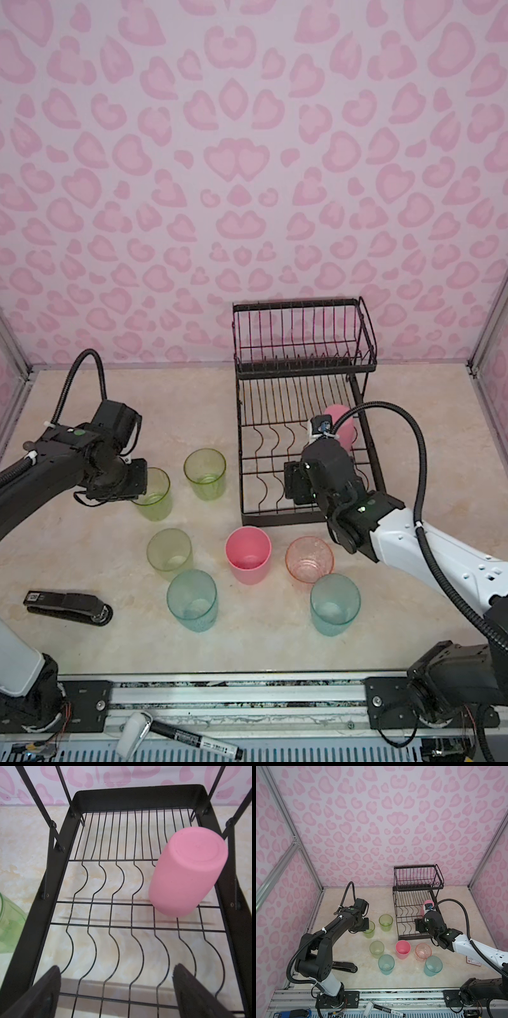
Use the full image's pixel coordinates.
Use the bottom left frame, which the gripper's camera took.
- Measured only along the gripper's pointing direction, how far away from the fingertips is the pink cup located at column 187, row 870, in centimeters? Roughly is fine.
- 7 cm
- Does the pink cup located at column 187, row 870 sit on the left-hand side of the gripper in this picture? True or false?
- False
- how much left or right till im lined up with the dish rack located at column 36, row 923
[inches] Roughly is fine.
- Left by 5 in
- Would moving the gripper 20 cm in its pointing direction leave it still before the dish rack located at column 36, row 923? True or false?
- False
